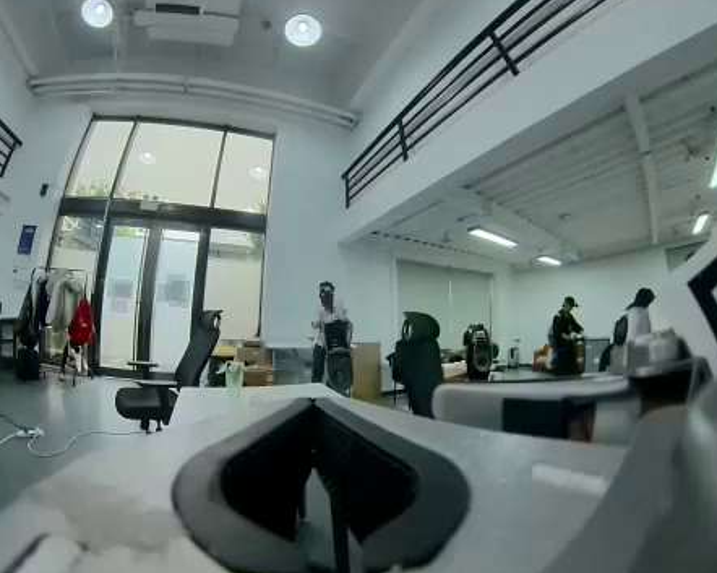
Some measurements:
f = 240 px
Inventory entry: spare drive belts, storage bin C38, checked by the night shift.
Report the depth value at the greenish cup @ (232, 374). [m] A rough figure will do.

0.9 meters

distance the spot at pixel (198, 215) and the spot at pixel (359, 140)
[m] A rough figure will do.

3.0 meters

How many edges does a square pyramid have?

A square pyramid has eight edges.

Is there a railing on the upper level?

Yes, a black one.

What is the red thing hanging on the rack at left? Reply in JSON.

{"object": "red garment"}

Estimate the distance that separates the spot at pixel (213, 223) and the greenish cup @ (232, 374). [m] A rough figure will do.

3.2 meters

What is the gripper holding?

Nothing that can be seen.

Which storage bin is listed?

Bin C38

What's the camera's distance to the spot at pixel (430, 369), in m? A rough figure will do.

1.3 meters

